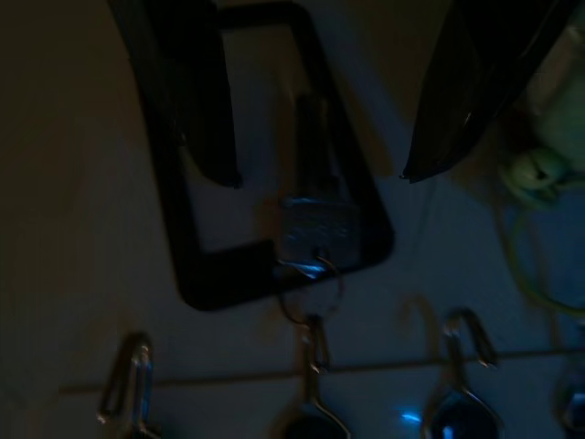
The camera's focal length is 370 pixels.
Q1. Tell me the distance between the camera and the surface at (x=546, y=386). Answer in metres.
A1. 0.11 meters

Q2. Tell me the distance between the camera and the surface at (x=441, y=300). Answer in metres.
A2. 0.11 meters

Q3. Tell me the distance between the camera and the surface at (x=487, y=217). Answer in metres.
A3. 0.12 meters

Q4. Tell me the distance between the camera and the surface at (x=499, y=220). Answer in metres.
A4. 0.12 meters

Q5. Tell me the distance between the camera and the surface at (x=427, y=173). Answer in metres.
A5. 0.10 meters

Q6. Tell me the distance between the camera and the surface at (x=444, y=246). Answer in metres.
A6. 0.12 meters

